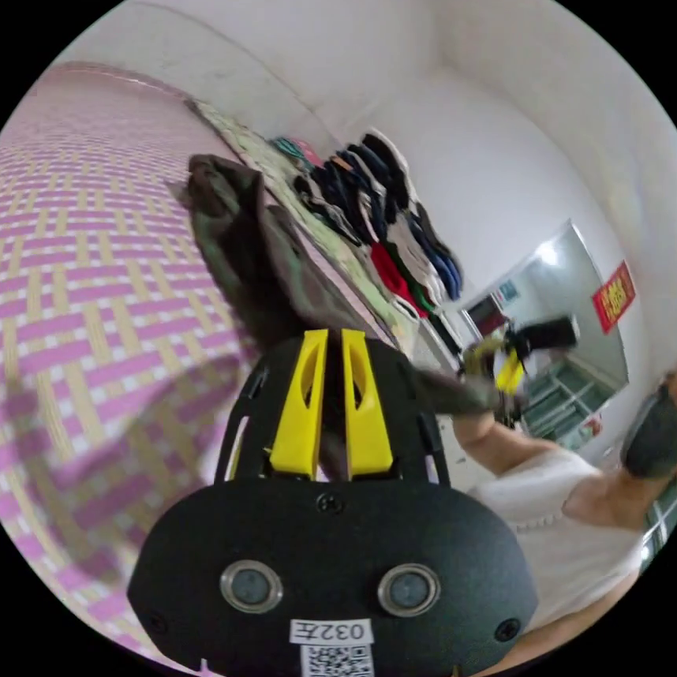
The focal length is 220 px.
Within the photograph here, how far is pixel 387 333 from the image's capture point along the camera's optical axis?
67.6cm

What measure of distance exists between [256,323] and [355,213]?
80.1 centimetres

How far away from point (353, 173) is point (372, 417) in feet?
3.137

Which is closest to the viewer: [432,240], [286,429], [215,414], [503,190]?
[286,429]

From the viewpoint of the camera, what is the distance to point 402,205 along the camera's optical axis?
0.939 metres

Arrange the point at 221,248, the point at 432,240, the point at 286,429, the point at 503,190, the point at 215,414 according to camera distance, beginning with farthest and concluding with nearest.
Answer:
1. the point at 503,190
2. the point at 432,240
3. the point at 221,248
4. the point at 215,414
5. the point at 286,429

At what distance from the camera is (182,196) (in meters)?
0.295

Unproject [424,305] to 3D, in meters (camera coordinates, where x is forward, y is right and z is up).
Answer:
(0.863, 0.351, 0.133)

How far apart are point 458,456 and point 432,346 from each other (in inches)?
37.73

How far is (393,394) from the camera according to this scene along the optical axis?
0.084 meters

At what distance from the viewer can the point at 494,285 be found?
1602 mm

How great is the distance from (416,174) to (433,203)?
31.4 centimetres

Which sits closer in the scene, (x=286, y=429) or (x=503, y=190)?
(x=286, y=429)

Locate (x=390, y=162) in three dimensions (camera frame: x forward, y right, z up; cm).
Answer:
(71.9, 21.2, 72.3)

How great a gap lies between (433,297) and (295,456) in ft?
2.872

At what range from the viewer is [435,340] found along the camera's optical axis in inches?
58.33

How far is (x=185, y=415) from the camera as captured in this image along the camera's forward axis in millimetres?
150

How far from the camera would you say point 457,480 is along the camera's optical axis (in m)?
1.543

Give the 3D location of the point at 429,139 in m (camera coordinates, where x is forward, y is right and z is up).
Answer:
(1.373, 0.806, 1.774)

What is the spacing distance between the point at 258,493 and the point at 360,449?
0.034m

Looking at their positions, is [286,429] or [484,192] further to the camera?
[484,192]

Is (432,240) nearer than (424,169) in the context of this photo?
Yes

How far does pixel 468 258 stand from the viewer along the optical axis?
1.620 metres
